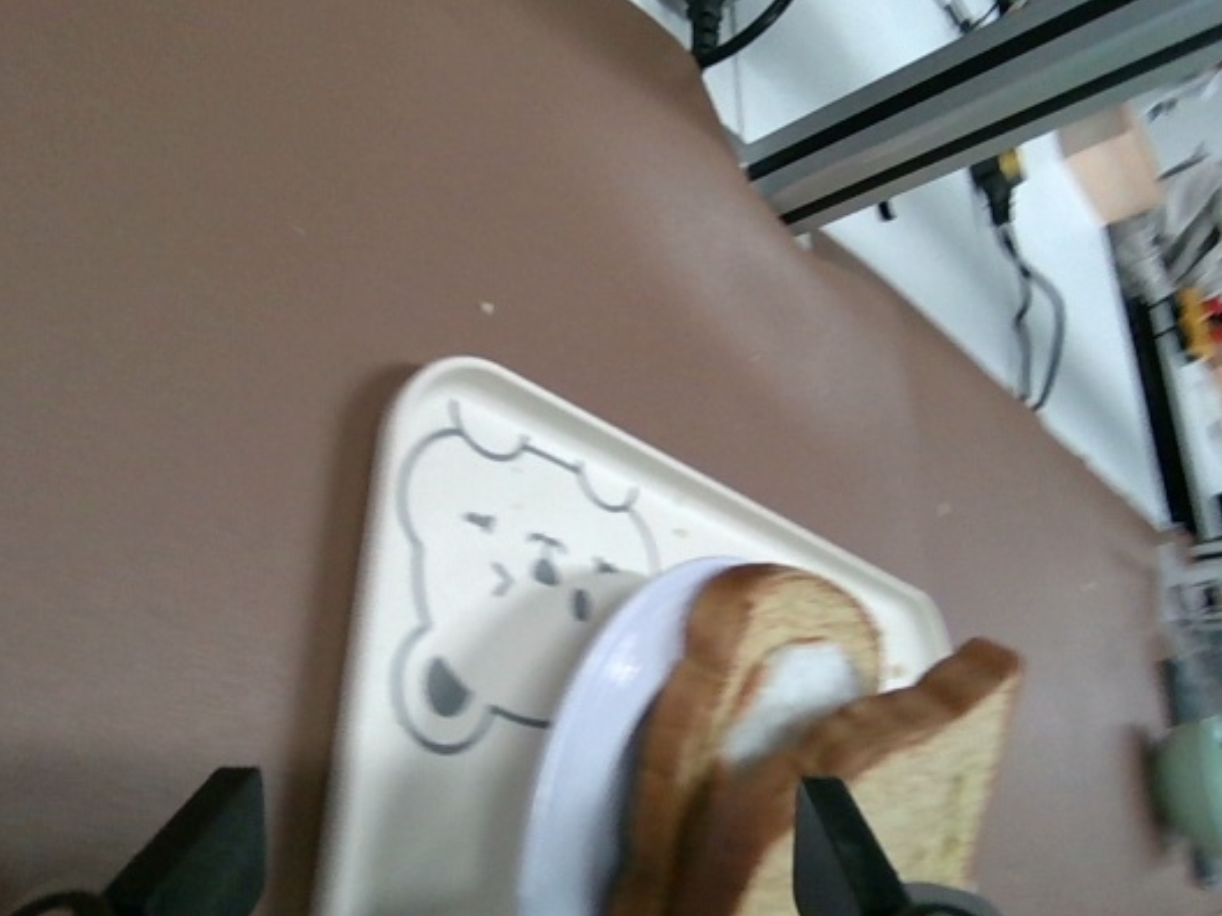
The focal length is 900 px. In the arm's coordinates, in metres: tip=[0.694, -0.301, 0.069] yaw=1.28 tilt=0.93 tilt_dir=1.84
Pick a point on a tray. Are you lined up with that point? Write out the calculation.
Tray: pixel (397, 845)
Spot straight below the gripper: (312, 823)
Gap right in the picture: about 0.024 m
Gap up in the picture: about -0.005 m
Picture right, in the arm's axes = (cos(yaw), sin(yaw)) = (cos(1.28), sin(1.28)) = (0.287, 0.958)
Picture up, in the arm's axes = (-sin(yaw), cos(yaw)) = (-0.958, 0.287)
Move = gap right * picture right + gap up * picture up = 0.024 * (0.287, 0.958) + (-0.005) * (-0.958, 0.287) = (0.012, 0.022) m
Goal = tip + move = (0.694, -0.301) + (0.012, 0.022) = (0.706, -0.279) m
Distance to move = sqrt(0.012^2 + 0.022^2) = 0.025 m
Lined up (within 0.02 m)? 0.025 >= 0.02, so no
